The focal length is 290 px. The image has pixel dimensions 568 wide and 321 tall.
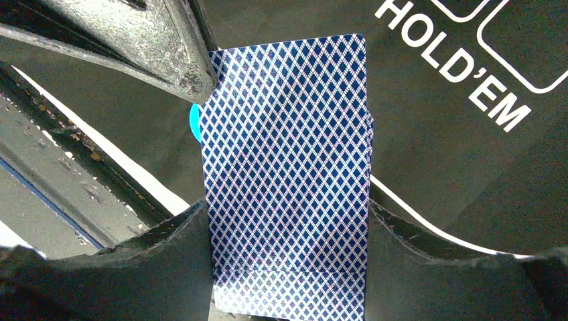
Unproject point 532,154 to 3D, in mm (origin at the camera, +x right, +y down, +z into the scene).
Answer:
(191, -5, 221)

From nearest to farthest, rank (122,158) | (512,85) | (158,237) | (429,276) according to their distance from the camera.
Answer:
(429,276)
(158,237)
(512,85)
(122,158)

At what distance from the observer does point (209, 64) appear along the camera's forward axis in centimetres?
9.8

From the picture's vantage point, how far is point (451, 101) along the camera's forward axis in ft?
0.719

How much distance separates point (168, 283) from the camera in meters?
0.078

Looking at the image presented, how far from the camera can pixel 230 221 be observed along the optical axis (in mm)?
115

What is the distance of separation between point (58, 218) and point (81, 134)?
9.4 centimetres

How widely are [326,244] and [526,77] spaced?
8.22 inches

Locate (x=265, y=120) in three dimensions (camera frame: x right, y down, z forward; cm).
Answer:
(-0.8, -1.5, 10.5)

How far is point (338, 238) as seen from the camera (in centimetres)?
11.0

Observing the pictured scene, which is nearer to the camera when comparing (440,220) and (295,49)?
(295,49)

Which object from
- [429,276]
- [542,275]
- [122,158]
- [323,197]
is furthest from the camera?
[122,158]

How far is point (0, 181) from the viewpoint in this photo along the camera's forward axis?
290 millimetres

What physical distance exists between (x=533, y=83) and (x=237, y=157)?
0.752ft

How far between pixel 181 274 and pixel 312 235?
0.048m

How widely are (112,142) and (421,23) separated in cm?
27.9

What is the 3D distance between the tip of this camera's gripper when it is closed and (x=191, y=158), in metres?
0.141

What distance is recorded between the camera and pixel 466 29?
0.205 m

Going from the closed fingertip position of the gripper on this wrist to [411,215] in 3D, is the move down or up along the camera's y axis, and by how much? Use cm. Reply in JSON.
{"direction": "down", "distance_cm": 2.9}

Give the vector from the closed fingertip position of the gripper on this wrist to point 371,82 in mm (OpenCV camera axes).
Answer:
(66, -79, 74)

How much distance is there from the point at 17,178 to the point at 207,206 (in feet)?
0.964

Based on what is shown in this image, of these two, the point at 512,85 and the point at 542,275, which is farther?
the point at 512,85

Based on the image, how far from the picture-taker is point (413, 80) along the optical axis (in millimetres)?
219

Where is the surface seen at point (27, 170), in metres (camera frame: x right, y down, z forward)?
(-0.259, 0.009, 0.284)

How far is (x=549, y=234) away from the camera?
0.235 meters

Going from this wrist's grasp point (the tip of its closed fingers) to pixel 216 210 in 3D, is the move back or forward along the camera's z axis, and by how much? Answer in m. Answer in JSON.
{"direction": "back", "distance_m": 0.034}

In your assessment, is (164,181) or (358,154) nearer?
(358,154)
